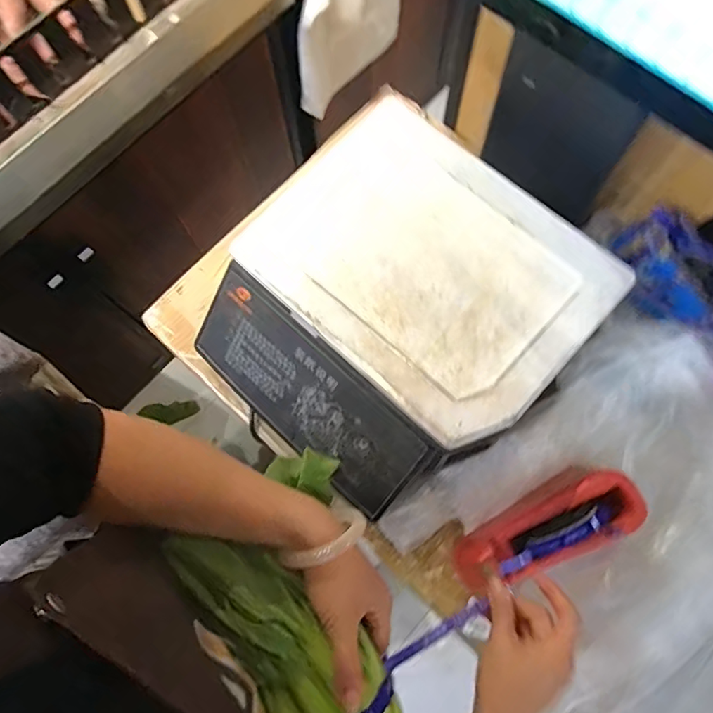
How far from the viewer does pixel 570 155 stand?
0.583 m

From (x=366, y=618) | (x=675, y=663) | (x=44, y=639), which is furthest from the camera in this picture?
(x=675, y=663)

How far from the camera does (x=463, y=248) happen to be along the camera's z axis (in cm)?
57.8

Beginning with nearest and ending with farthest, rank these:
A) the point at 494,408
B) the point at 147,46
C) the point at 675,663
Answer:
1. the point at 494,408
2. the point at 675,663
3. the point at 147,46

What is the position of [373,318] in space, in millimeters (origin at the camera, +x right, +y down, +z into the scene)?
(18, -40, 556)

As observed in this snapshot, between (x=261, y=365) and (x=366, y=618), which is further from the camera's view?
(x=261, y=365)

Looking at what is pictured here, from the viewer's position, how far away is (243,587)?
39.3cm

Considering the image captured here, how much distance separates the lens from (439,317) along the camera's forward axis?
557mm

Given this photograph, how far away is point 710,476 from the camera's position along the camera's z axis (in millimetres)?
665

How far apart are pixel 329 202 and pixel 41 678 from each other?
493 millimetres

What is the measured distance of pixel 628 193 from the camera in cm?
66.8

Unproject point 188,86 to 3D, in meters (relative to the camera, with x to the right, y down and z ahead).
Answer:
(-0.275, -0.442, 0.861)

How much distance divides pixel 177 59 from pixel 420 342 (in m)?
0.635

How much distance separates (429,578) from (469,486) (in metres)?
0.121

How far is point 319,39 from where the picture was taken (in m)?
1.039

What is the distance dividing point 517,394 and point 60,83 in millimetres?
774

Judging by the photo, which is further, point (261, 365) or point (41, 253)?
point (41, 253)

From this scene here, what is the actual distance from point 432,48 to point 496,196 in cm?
80.3

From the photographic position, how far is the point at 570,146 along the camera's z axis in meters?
0.575

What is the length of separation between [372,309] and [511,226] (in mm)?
186

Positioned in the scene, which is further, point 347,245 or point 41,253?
point 41,253

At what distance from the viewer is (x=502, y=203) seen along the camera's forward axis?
59.6 cm

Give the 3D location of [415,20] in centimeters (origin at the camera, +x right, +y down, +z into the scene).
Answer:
(13.2, -75.5, 117.9)
